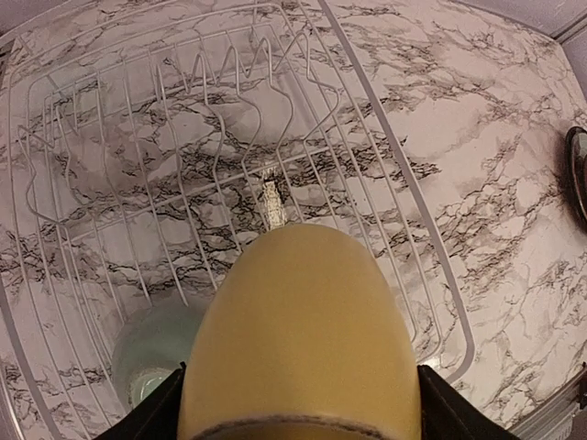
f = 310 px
point [204, 192] further than 18 centimetres from cam
A: No
B: Yes

B

point [179, 219] further than 20 centimetres from cam
A: Yes
B: No

A

point [559, 256] further than 18 centimetres from cam
A: Yes
B: No

A

